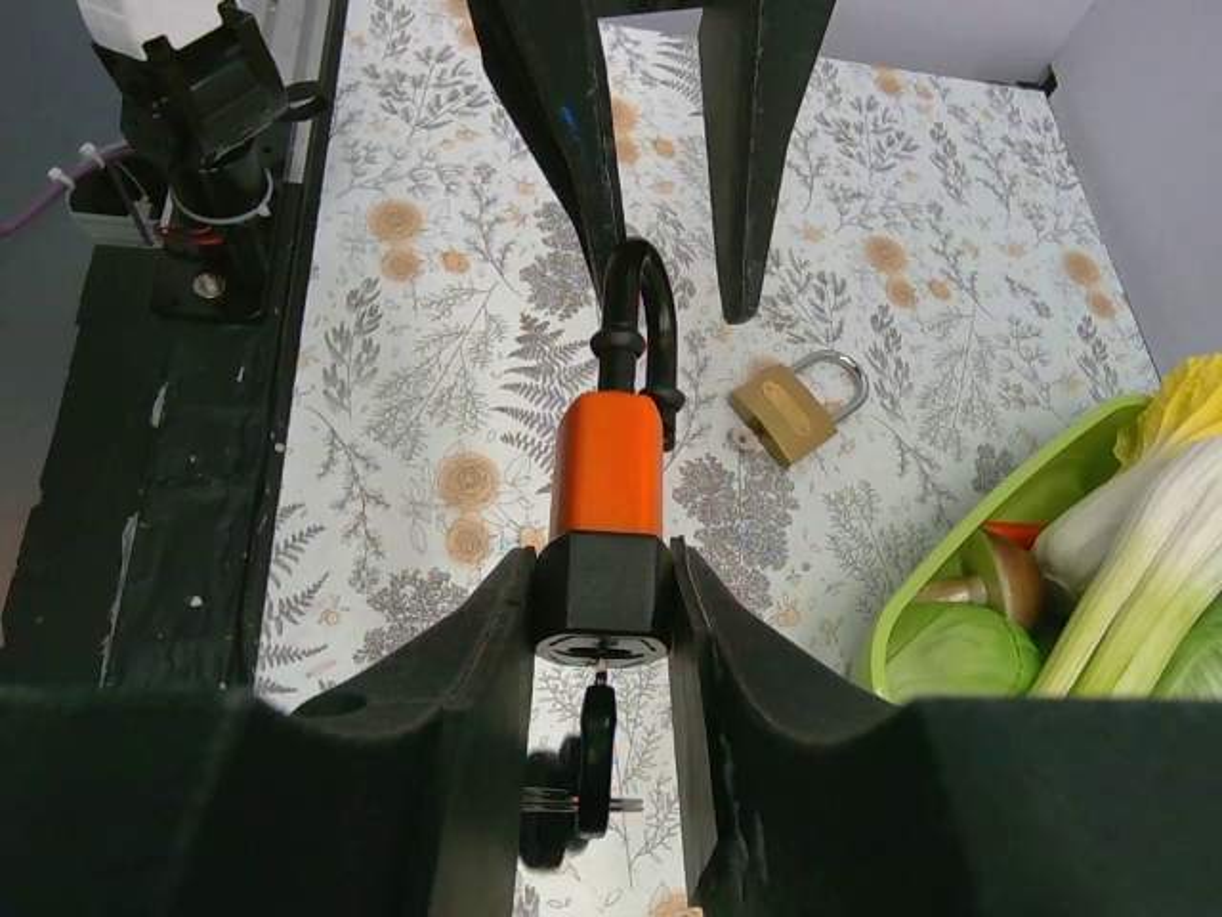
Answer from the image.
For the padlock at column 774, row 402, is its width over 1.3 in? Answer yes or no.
Yes
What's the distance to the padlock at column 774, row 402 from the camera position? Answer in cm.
53.5 cm
